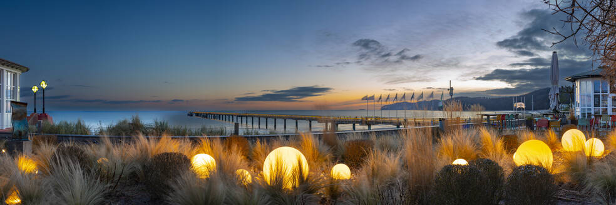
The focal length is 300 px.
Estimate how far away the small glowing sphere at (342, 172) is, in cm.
441.0
